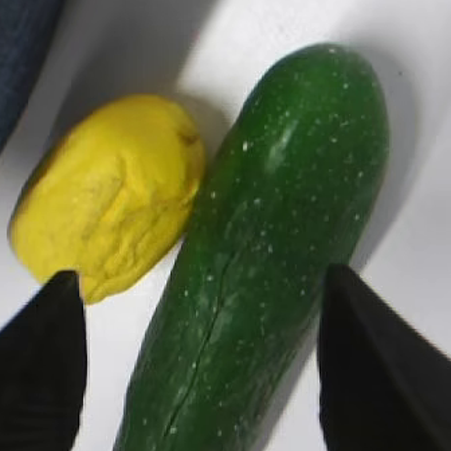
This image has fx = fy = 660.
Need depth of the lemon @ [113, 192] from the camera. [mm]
Roughly 185mm from the viewpoint.

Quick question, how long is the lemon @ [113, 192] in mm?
It comes to about 68mm.

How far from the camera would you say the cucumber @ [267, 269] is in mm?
I'd estimate 177mm.

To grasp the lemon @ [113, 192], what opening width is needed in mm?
Best guess: 46mm.

